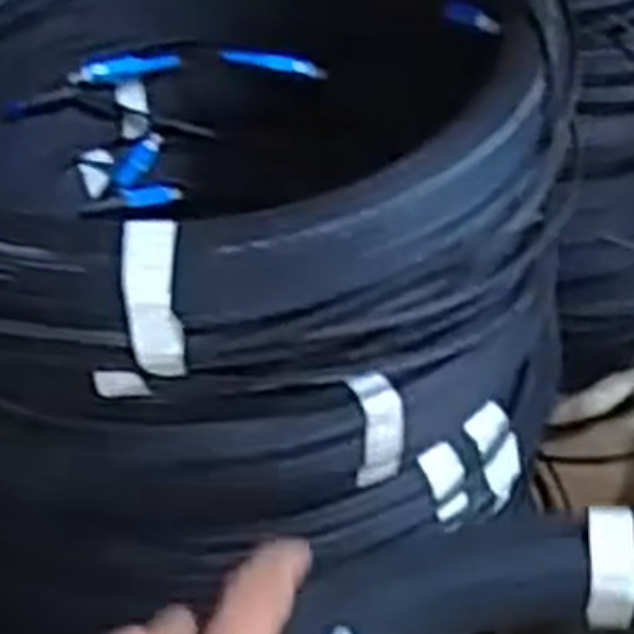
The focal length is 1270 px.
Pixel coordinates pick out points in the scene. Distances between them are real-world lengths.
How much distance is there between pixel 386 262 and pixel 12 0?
0.275 metres

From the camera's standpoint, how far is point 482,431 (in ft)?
1.790

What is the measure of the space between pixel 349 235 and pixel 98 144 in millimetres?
311

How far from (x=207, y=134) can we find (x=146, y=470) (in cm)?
27.6

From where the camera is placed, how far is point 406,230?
435 millimetres

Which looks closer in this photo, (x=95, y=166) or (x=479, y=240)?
(x=479, y=240)

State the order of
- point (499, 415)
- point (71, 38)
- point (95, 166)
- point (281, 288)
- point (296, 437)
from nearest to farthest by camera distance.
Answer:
point (281, 288), point (296, 437), point (499, 415), point (71, 38), point (95, 166)

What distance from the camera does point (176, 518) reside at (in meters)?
0.504

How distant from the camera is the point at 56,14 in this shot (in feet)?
2.081

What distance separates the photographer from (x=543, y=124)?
46.4cm

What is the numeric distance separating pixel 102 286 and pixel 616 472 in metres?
0.499

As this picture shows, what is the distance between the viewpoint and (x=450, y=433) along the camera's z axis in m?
0.533

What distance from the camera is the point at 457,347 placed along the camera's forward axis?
490mm

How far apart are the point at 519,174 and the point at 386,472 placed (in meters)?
0.132

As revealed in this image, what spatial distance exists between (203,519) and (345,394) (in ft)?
0.249

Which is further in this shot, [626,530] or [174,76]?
[174,76]

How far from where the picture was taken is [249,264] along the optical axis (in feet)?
1.369

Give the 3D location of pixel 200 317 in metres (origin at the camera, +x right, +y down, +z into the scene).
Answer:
(-0.038, 0.000, 0.424)

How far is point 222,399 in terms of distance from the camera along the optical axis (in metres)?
0.479

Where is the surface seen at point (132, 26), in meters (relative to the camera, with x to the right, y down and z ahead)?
(-0.095, -0.151, 0.664)

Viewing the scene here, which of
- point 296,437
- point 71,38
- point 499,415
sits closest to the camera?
point 296,437

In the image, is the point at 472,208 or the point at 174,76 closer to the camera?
the point at 472,208

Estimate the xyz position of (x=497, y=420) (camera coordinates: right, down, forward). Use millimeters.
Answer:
(78, 45, 548)
